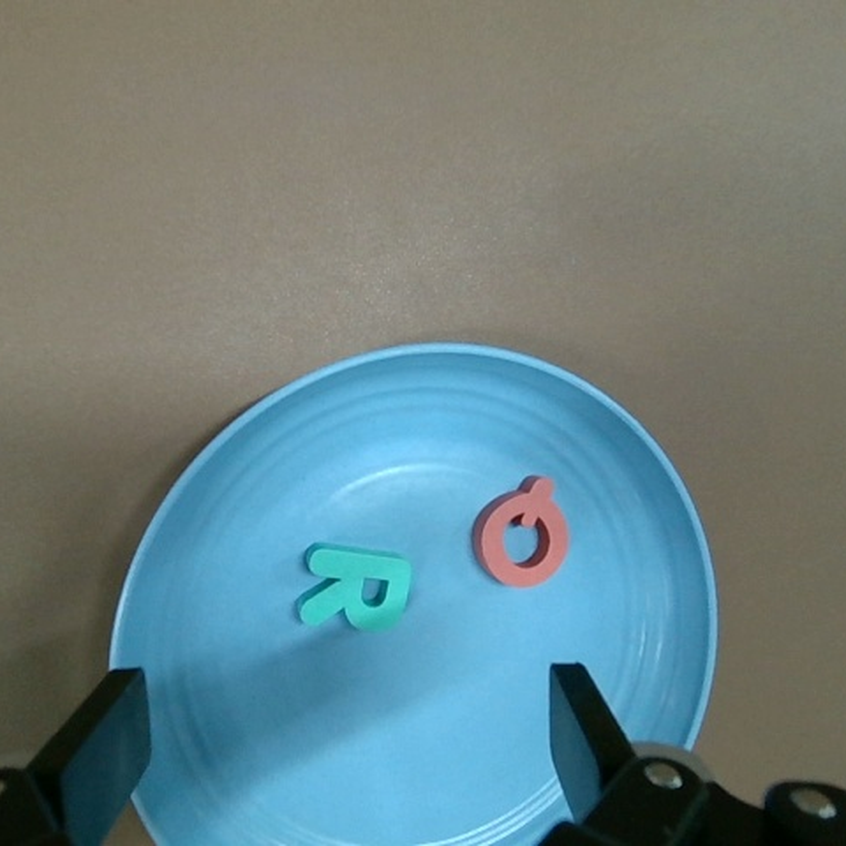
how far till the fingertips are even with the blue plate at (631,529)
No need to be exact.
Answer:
around 3 inches
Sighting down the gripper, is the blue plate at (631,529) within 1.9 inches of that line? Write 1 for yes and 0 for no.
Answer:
0
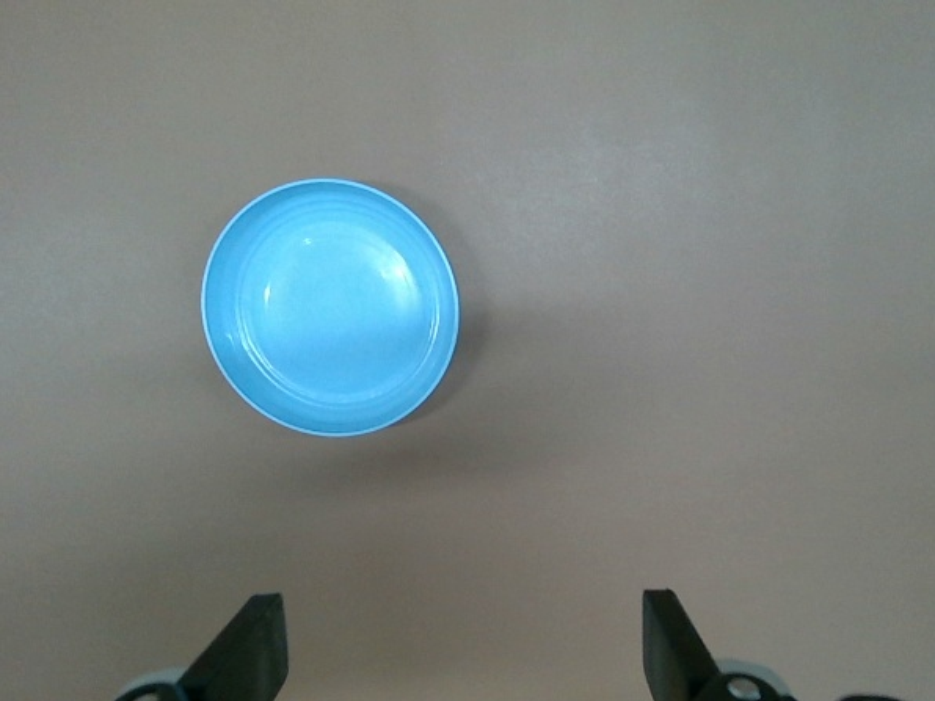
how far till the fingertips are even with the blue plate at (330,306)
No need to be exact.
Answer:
around 13 inches
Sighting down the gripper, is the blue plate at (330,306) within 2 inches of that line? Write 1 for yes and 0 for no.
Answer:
0
